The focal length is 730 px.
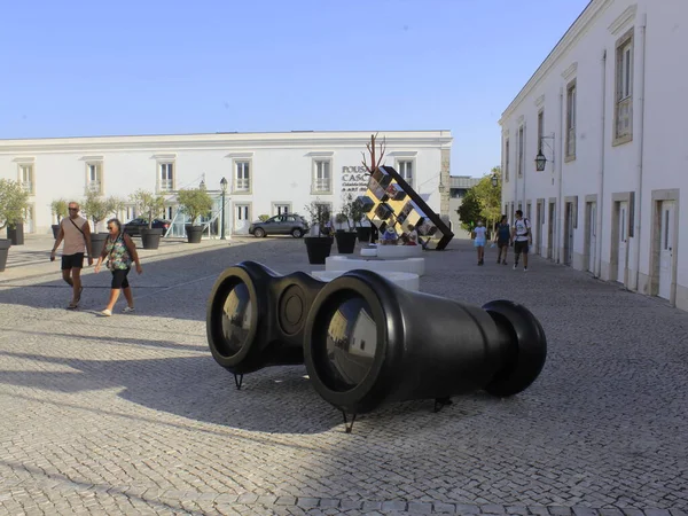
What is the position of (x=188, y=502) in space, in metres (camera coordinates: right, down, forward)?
(-0.81, 1.28, 3.79)

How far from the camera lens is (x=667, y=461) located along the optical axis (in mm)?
4449

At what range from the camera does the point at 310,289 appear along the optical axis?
5.65 m

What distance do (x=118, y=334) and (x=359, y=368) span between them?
5093 mm

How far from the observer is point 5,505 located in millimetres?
3752

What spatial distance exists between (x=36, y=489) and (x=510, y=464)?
2.70 m

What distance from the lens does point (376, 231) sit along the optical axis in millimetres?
34406

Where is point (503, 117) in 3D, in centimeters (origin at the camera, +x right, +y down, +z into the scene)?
(807, -709, 3669)

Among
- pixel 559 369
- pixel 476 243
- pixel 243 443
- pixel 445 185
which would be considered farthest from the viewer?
pixel 445 185

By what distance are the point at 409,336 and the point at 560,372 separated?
112 inches

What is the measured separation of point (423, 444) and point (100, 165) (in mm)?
48800

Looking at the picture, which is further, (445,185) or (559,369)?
(445,185)

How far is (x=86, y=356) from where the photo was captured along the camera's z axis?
7.64 meters

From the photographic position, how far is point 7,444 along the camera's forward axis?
15.5 feet

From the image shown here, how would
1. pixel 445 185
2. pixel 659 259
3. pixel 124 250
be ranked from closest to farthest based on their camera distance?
pixel 124 250 < pixel 659 259 < pixel 445 185

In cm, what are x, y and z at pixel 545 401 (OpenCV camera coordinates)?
(160, 115, 580)

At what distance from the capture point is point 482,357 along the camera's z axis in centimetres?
530

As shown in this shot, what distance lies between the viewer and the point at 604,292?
13836 mm

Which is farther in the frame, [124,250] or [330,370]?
[124,250]

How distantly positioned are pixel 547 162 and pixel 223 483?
21260 millimetres

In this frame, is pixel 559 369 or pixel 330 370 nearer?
pixel 330 370

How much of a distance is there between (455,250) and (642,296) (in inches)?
667

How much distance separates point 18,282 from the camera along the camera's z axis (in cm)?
1530
